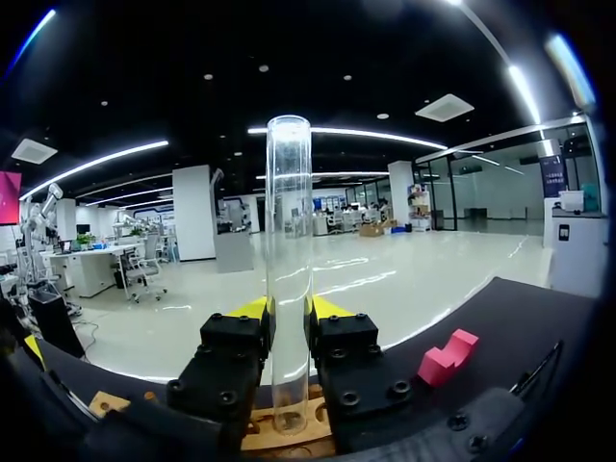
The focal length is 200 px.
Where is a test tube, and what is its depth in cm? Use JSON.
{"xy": [290, 159], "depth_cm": 9.1}
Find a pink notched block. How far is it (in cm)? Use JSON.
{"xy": [439, 363], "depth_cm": 14.1}
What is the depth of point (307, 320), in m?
0.091
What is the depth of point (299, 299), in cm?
9.2
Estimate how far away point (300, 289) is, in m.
0.092
